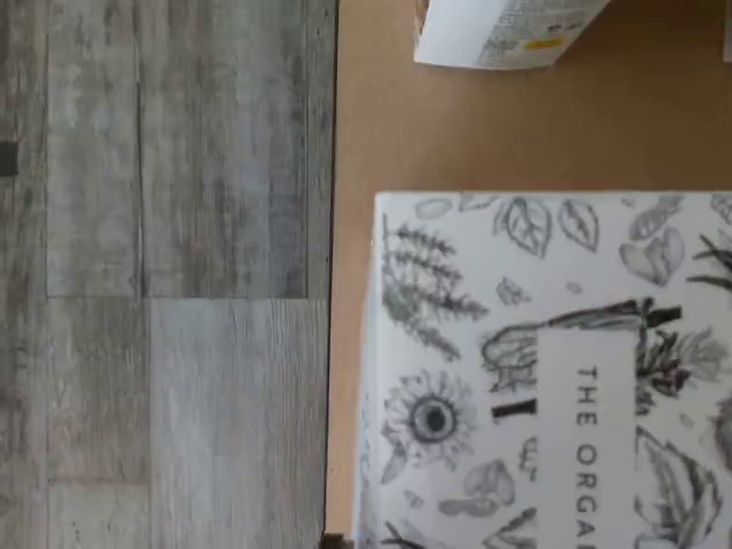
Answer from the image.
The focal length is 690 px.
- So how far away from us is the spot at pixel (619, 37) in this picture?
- 28.9 centimeters.
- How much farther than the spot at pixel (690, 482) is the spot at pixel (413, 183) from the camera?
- 18.6 centimeters.
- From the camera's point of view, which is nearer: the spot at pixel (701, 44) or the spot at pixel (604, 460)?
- The spot at pixel (604, 460).
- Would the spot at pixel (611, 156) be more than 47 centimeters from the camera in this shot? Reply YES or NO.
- NO.
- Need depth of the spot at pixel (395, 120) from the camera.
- 28.8 centimeters.
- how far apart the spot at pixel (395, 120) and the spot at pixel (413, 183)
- 2.7 centimeters.
